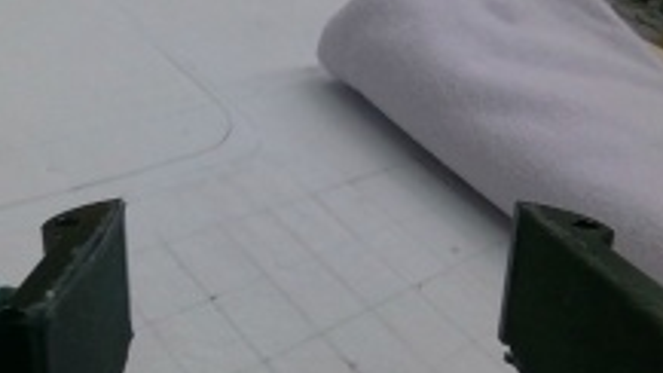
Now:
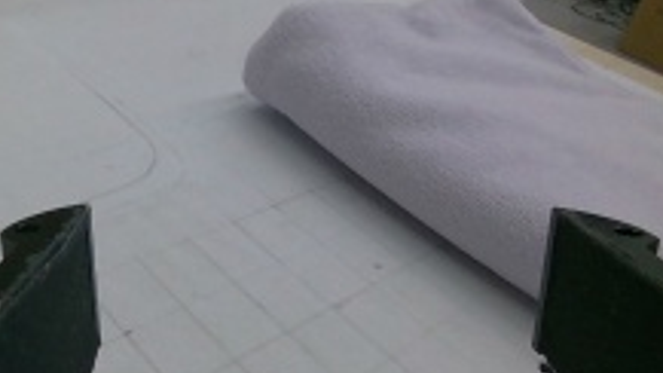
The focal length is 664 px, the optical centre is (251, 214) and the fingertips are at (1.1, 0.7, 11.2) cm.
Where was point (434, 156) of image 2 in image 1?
[519, 142]
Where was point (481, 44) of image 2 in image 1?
[559, 32]
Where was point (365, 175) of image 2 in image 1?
[442, 157]
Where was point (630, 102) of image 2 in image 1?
out of view
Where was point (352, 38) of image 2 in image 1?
[436, 17]
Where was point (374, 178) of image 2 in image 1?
[452, 161]
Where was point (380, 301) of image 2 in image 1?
[459, 284]
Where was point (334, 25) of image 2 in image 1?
[417, 3]
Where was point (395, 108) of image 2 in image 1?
[481, 91]
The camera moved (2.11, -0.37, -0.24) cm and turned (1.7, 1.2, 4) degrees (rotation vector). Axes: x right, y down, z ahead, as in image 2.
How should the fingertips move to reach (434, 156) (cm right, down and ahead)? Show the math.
In image 1: (519, 142)
Lens distortion: small
With the camera's turn undone = (519, 142) rotated by (-1.7, -1.2, -4) degrees = (497, 145)
Disparity in x = 497 - 434 = 63 px
Pixels from centre = 497 - 251 = 246 px
Depth = (focal length × move right - pixels from centre × move ahead) / disparity = (664 × 2.11 - 246 × (-0.24)) / 63 = (1401.04 - (-59.04)) / 63 = 1460.08 / 63 = 23.2 cm
Right of the camera = (x - centre x) × depth / focal length = (434 - 251) × 23.2 / 664 = 6.4 cm
Down from the camera = (y - centre y) × depth / focal length = (156 - 214) × 23.2 / 664 = -2.0 cm
Offset = (right, down, depth) - fingertips = (6.4, -2.0, 23.2) - (1.1, 0.7, 11.2) = (5.3, -2.7, 12.0) cm
Is that point where the fingertips would close? no
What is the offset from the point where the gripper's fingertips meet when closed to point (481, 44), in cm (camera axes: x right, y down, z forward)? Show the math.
In image 1: (559, 32)
Lens distortion: small
With the camera's turn undone = (559, 32) rotated by (-1.7, -1.2, -4) degrees = (527, 34)
Disparity in x = 527 - 481 = 46 px
Pixels from centre = 527 - 251 = 276 px
Depth = (focal length × move right - pixels from centre × move ahead) / disparity = (664 × 2.11 - 276 × (-0.24)) / 46 = (1401.04 - (-66.24)) / 46 = 1467.28 / 46 = 31.9 cm
Right of the camera = (x - centre x) × depth / focal length = (481 - 251) × 31.9 / 664 = 11.0 cm
Down from the camera = (y - centre y) × depth / focal length = (44 - 214) × 31.9 / 664 = -8.2 cm
Offset = (right, down, depth) - fingertips = (11.0, -8.2, 31.9) - (1.1, 0.7, 11.2) = (9.9, -8.9, 20.7) cm
Is that point where the fingertips would close? no
